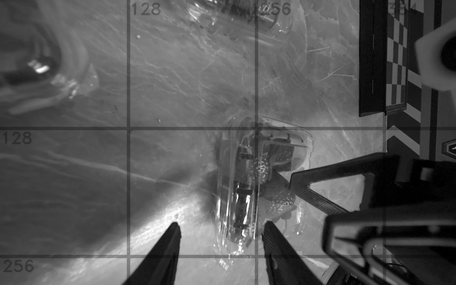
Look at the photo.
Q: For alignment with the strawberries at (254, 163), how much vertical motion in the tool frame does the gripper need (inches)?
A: In the gripper frame, the strawberries at (254, 163)'s up/down displacement from the approach line is 0.7 in up.
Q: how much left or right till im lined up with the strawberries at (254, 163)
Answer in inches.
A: The lateral move that lines the hand up with the strawberries at (254, 163) is 0.9 in to the right.
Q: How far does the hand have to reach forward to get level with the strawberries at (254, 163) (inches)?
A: Only counting the approach direction, the strawberries at (254, 163) are forward of the fingertip plane by 1.6 in.
